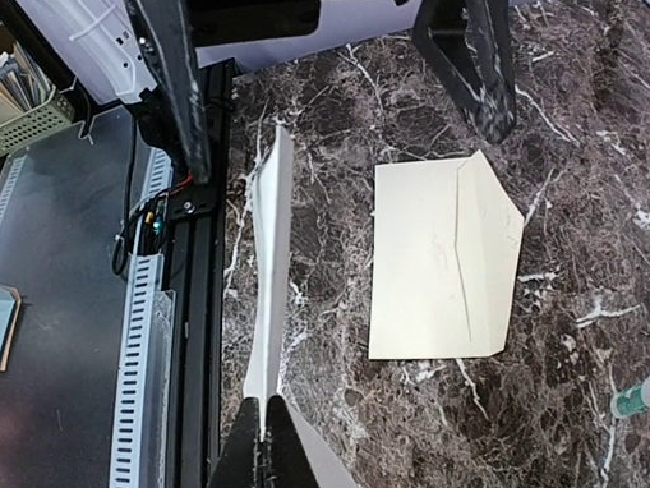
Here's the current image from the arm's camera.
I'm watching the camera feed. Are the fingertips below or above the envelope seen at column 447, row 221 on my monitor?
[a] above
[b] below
b
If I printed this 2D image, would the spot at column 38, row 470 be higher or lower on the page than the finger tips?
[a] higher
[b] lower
b
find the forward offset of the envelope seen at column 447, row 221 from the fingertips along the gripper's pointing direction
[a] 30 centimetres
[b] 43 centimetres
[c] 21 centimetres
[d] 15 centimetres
a
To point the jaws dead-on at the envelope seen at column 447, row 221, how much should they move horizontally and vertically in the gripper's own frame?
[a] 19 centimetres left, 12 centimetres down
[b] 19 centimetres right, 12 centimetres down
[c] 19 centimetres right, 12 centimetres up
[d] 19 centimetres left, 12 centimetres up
b
